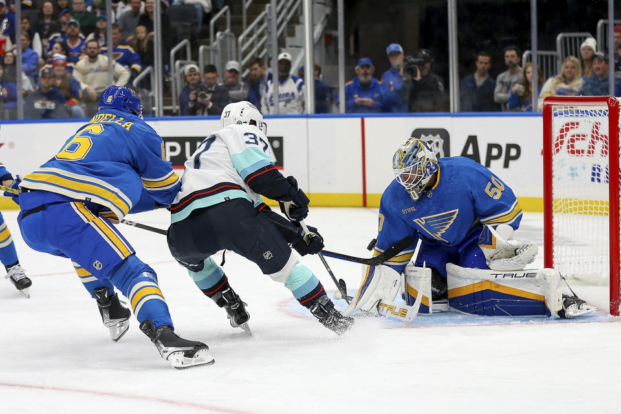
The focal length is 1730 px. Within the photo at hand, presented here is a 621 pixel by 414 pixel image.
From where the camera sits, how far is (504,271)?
6953mm

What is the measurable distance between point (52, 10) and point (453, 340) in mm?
11212

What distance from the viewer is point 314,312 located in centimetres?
631

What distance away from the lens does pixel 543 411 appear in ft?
15.1

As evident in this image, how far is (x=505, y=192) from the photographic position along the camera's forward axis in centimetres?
700

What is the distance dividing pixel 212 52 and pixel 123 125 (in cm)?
1010

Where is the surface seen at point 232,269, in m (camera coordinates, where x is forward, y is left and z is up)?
(9.81, 0.44, -0.35)

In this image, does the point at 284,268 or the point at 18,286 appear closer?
the point at 284,268

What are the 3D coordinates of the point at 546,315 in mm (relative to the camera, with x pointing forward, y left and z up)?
(6945, -949, -435)

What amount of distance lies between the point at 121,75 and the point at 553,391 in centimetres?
1167

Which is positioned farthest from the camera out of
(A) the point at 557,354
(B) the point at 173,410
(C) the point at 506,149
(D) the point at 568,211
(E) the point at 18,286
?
(C) the point at 506,149

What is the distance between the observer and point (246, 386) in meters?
5.23

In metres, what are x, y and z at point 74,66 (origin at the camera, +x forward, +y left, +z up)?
(16.48, 2.25, 1.33)

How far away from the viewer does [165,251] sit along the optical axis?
11.2 meters

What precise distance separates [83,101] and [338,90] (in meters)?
2.69

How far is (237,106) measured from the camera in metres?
6.65

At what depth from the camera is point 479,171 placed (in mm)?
7043

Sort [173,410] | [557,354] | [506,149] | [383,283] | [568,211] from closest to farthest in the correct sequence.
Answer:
[173,410], [557,354], [383,283], [568,211], [506,149]

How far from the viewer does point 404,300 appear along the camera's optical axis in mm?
7566

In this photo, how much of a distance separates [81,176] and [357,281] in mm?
3214

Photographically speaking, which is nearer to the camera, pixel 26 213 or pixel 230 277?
pixel 26 213

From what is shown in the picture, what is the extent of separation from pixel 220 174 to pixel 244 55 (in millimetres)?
9732

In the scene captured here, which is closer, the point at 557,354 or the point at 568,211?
the point at 557,354
